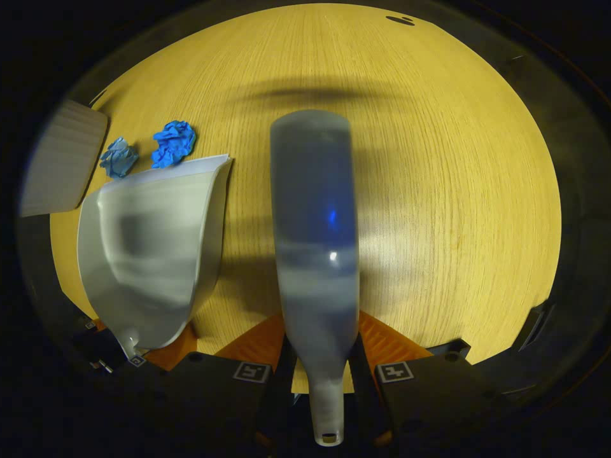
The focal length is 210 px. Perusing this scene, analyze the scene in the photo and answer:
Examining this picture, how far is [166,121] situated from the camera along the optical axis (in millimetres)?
133

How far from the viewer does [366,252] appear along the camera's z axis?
13.0 centimetres

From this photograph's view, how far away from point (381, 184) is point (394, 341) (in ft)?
0.360

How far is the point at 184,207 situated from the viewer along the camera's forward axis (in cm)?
13.6

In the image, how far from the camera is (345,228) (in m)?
0.084

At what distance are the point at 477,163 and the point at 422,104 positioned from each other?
0.073 meters

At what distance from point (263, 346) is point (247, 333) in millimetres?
17

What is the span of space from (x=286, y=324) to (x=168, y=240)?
11.9 cm

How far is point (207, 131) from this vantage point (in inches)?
5.23

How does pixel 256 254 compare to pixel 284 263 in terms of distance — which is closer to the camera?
pixel 284 263

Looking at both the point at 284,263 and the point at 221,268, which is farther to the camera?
the point at 221,268

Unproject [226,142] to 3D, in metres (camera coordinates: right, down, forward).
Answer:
(-0.059, -0.073, 0.133)

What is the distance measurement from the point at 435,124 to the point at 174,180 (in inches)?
8.48

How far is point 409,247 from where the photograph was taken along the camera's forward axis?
0.418 ft

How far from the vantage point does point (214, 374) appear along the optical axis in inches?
2.13

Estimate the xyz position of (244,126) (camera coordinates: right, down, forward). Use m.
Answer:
(-0.047, -0.086, 0.131)

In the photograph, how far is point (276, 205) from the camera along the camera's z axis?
8.8 cm

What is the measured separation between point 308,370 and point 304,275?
0.226ft

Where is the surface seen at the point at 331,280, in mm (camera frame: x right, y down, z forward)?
(11, 24, 83)

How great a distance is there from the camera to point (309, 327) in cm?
8.5

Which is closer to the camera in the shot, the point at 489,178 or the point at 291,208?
the point at 291,208
